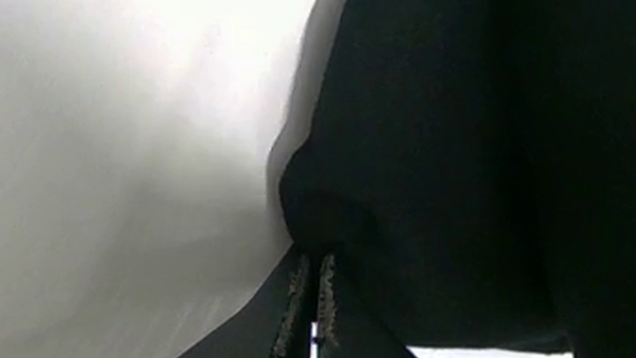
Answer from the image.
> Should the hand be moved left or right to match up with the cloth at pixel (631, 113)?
right
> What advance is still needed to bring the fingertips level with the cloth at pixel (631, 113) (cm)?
1.4
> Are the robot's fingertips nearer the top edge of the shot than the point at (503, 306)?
yes
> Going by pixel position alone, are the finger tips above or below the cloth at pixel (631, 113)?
below
